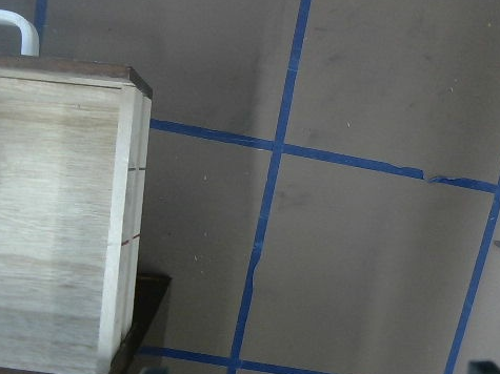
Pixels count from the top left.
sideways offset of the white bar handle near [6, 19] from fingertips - left 0.205 m
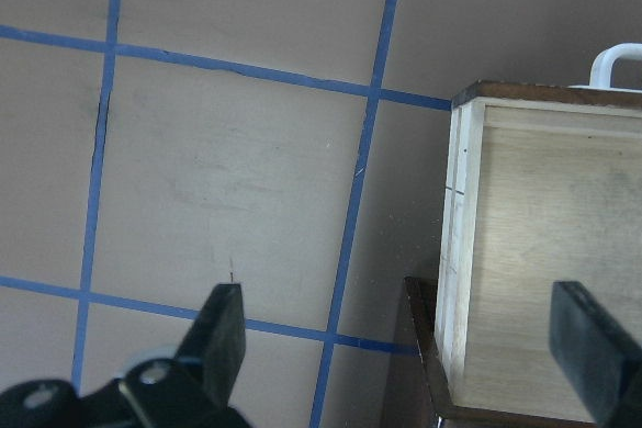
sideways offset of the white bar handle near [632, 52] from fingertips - right 0.174 m
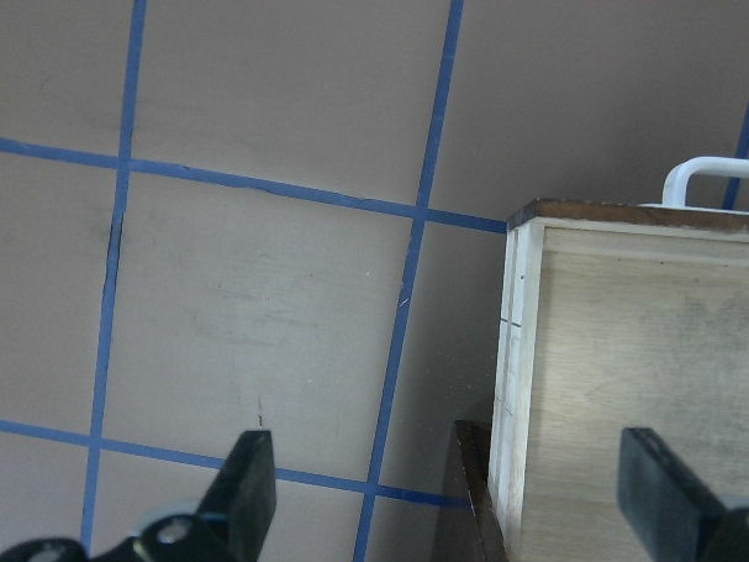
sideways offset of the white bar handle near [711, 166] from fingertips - right 0.175 m
